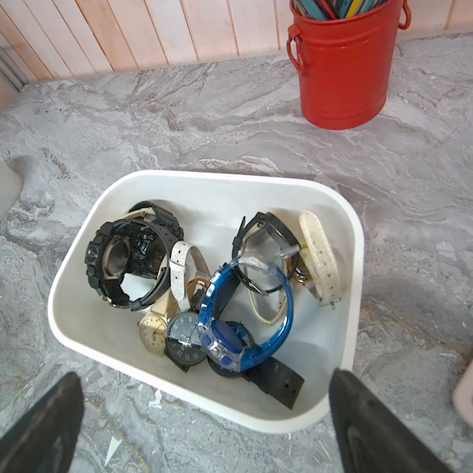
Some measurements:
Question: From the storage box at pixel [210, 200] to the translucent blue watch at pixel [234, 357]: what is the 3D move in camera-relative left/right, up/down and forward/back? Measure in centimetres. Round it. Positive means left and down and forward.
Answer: (-2, +11, -8)

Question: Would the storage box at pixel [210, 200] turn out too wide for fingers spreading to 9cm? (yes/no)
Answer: Yes

